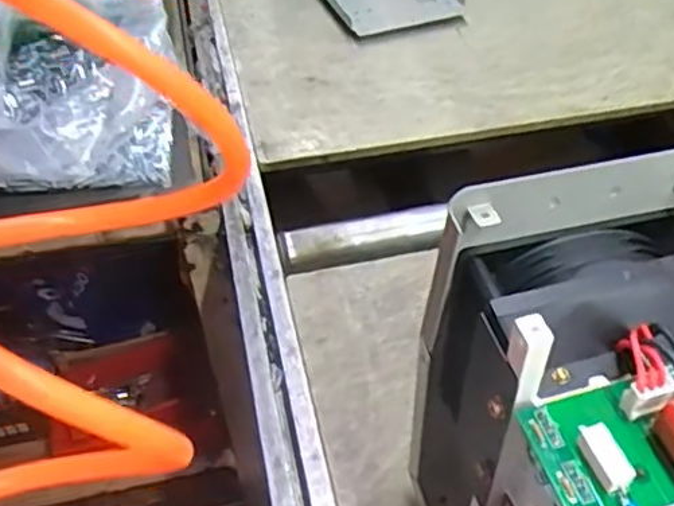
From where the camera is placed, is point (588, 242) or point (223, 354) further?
point (223, 354)

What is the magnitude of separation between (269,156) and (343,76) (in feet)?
0.52

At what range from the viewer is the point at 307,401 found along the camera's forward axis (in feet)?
1.81

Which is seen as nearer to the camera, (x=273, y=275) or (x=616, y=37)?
(x=273, y=275)

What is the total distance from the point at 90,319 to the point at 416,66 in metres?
0.53

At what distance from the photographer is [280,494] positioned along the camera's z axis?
1.636 ft

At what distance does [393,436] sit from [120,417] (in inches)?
13.52

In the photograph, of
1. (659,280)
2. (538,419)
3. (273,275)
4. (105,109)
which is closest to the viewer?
(538,419)

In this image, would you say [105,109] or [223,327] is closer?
[105,109]

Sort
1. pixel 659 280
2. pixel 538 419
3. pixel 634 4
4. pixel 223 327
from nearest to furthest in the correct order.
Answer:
1. pixel 538 419
2. pixel 659 280
3. pixel 223 327
4. pixel 634 4

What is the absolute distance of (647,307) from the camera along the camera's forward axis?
0.34m

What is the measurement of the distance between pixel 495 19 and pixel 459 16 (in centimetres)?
4.7

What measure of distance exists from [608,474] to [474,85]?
61.3 centimetres

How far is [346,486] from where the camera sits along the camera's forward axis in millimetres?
506

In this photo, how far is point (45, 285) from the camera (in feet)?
3.24

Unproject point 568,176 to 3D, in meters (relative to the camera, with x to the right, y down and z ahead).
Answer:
(0.105, -0.034, 0.344)

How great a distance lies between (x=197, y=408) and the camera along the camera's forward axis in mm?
938

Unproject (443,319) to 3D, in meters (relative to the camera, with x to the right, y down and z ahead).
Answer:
(0.053, 0.033, 0.383)

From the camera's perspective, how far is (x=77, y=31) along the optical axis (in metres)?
0.19

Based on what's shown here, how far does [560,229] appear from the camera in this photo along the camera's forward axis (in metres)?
0.37

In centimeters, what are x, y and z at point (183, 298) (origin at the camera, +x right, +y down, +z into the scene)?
(-19.8, 5.8, 99.5)

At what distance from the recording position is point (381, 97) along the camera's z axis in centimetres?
82.1

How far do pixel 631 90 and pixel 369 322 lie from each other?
41.9 centimetres
